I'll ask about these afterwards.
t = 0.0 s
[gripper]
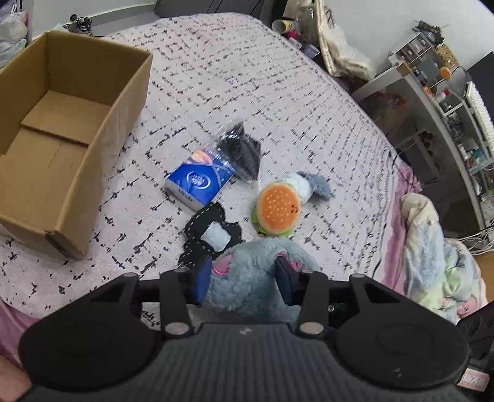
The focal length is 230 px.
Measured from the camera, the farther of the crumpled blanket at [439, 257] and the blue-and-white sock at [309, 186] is the crumpled blanket.
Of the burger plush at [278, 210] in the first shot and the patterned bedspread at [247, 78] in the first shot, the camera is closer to the burger plush.
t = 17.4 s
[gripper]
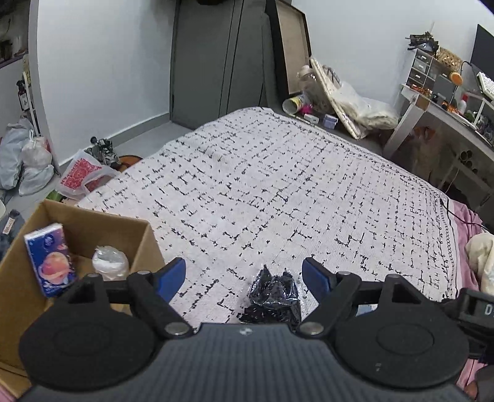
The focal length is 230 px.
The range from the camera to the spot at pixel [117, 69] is 0.974 m.
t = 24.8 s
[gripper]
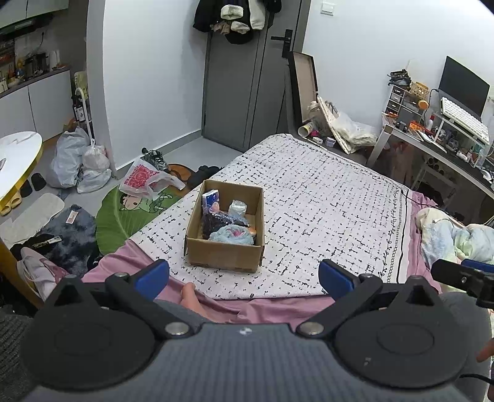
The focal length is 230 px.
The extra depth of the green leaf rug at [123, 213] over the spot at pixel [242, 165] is 0.345 m.
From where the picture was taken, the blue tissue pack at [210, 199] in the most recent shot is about 0.543 m away.
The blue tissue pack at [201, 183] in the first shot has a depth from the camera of 0.229 m.
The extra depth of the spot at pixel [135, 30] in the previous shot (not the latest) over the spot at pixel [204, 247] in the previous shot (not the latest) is 0.615 m.
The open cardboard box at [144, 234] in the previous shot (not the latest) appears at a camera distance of 0.183 m.
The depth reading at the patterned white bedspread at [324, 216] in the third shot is 0.638 m.
